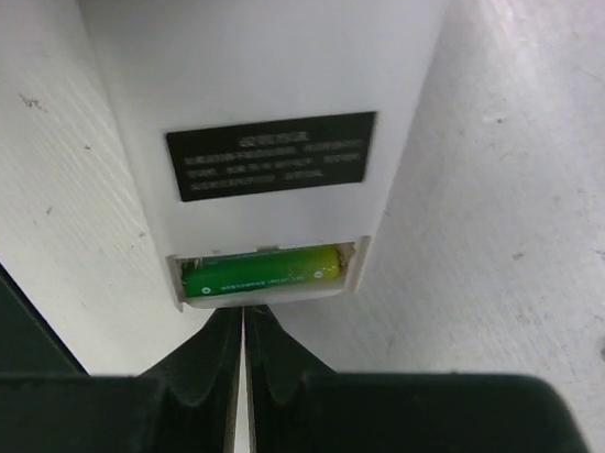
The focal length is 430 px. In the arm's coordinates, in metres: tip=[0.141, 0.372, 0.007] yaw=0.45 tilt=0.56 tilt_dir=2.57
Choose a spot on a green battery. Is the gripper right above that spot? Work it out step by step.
Green battery: pixel (212, 276)
Spot straight below the gripper: (243, 302)
Error right in the picture ~ 0.001 m
Error up in the picture ~ 0.024 m
Picture right, in the arm's axes = (cos(yaw), sin(yaw)) = (cos(0.45), sin(0.45)) = (0.900, 0.435)
Picture up, in the arm's axes = (-sin(yaw), cos(yaw)) = (-0.435, 0.900)
Move = error right * picture right + error up * picture up = 0.001 * (0.900, 0.435) + 0.024 * (-0.435, 0.900) = (-0.010, 0.022) m
New position = tip + move = (0.141, 0.372) + (-0.010, 0.022) = (0.131, 0.394) m
Distance to move = sqrt((-0.010)**2 + 0.022**2) = 0.024 m
Lined up (within 0.02 m)? 0.024 >= 0.02, so no
